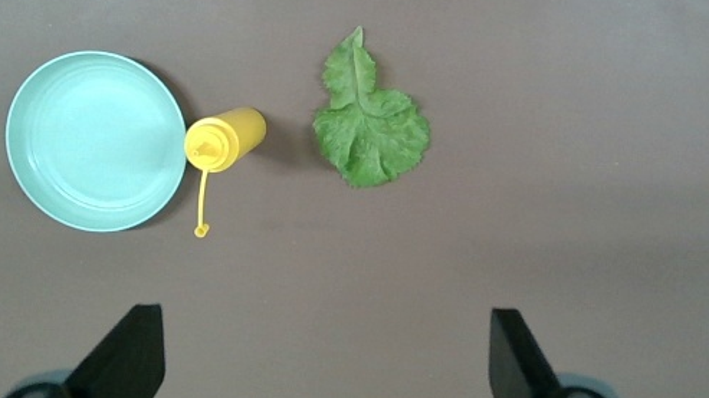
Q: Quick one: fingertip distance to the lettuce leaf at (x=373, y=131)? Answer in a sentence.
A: The fingertips are 443 millimetres from the lettuce leaf at (x=373, y=131).
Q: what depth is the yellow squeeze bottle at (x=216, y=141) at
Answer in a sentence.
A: The camera is 466 millimetres from the yellow squeeze bottle at (x=216, y=141).
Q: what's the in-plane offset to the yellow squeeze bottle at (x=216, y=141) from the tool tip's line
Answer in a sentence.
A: Shift 114 millimetres left and 6 millimetres up.
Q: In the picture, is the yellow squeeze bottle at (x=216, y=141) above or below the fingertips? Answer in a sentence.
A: In the picture, the yellow squeeze bottle at (x=216, y=141) is above the fingertips.
